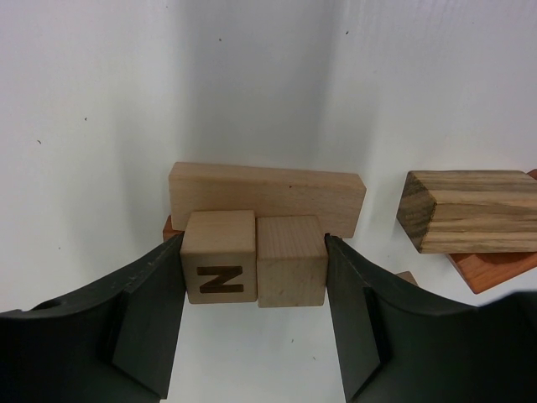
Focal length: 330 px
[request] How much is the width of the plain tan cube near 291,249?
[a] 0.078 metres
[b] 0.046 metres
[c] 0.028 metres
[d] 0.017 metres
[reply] c
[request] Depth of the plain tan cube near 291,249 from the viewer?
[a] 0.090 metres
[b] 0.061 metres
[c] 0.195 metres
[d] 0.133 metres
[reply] d
